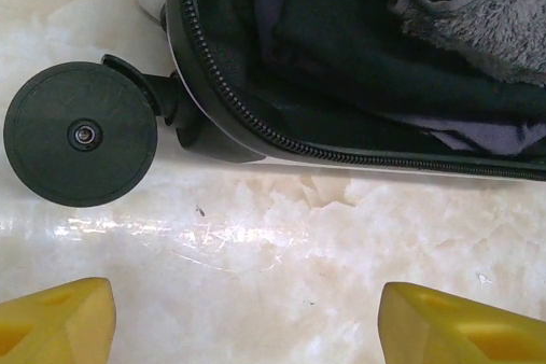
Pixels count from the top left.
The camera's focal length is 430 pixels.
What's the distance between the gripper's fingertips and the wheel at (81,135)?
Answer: ~10.3 centimetres
